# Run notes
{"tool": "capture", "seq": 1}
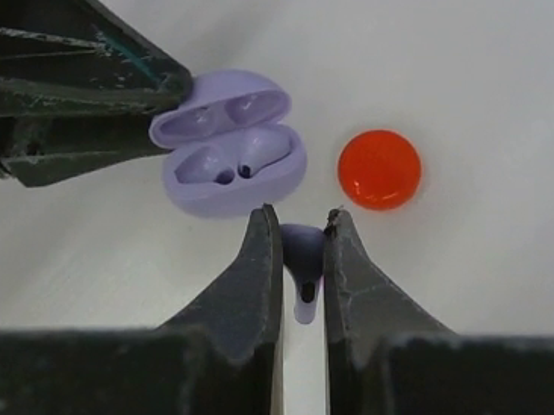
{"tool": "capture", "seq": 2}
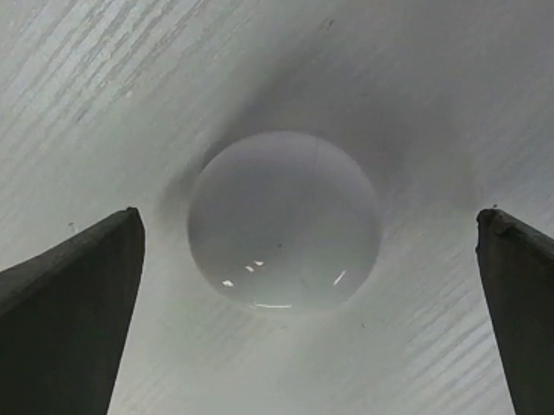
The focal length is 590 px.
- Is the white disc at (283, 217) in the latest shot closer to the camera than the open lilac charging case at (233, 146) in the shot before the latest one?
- Yes.
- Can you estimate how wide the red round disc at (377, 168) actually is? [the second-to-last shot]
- ~4.9cm.
